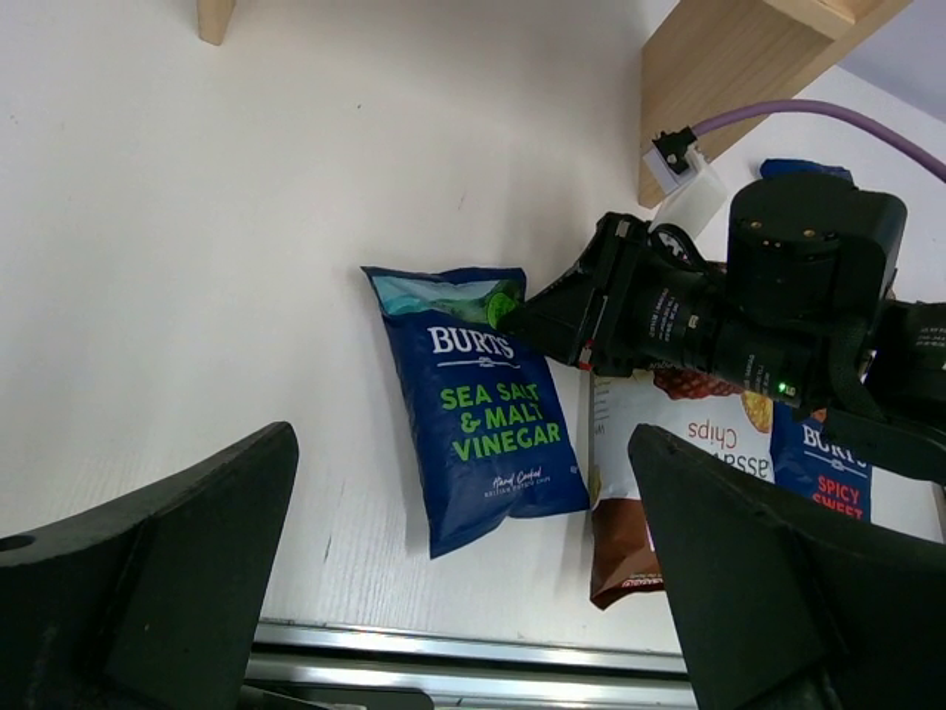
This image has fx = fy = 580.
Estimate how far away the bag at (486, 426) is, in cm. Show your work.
True size ≈ 17.7 cm
Edges: (450, 271), (507, 516)
Size in pixels = √((507 − 450)² + (516 − 271)²) = 252 px
Distance = focal length × true size / size in pixels = 580 × 17.7 / 252 = 40.7 cm
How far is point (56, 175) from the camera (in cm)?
35.8
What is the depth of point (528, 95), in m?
0.523
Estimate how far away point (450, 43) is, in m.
0.506
